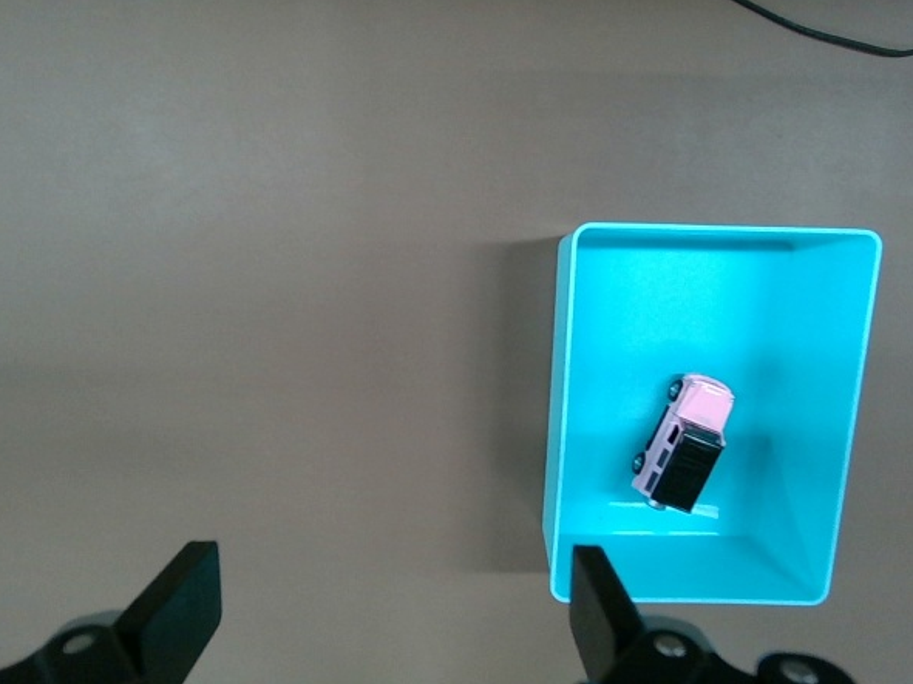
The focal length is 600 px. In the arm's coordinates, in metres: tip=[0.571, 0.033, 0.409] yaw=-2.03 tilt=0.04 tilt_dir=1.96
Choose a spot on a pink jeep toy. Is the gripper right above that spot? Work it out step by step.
Pink jeep toy: at (672, 470)
Spot straight below the gripper: (436, 342)
Error right in the picture ~ 0.201 m
Error up in the picture ~ -0.104 m
Picture right, in the arm's axes = (cos(yaw), sin(yaw)) = (cos(-2.03), sin(-2.03)) = (-0.443, -0.896)
Picture up, in the arm's axes = (-sin(yaw), cos(yaw)) = (0.896, -0.443)
Move = error right * picture right + error up * picture up = 0.201 * (-0.443, -0.896) + (-0.104) * (0.896, -0.443) = (-0.182, -0.134) m
New position = tip + move = (0.571, 0.033) + (-0.182, -0.134) = (0.389, -0.101) m
Distance to move = sqrt((-0.182)**2 + (-0.134)**2) = 0.226 m
Lined up (within 0.02 m)? 0.226 >= 0.02, so no
